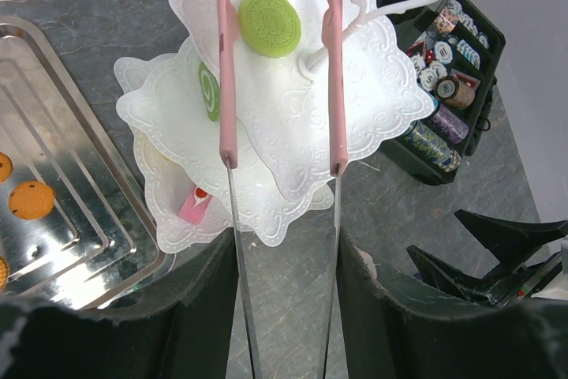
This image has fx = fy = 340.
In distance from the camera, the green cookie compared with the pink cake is closer.
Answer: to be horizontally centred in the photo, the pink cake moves right.
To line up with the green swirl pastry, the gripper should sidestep left.
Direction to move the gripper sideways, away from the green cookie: right.
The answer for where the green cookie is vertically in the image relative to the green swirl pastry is up.
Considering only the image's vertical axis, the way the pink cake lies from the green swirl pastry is down.
